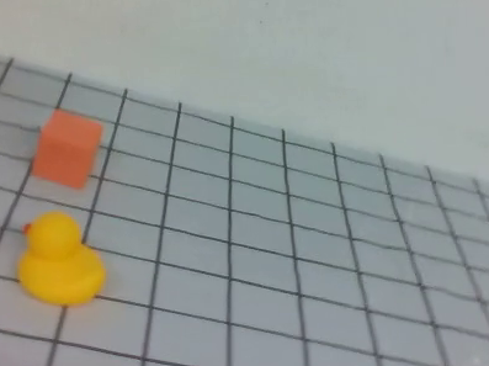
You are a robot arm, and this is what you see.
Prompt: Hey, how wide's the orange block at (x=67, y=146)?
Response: 4.0 cm or so.

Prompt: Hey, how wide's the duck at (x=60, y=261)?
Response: 4.3 cm or so.

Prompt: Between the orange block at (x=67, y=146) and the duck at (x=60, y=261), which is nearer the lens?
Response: Should be the duck.

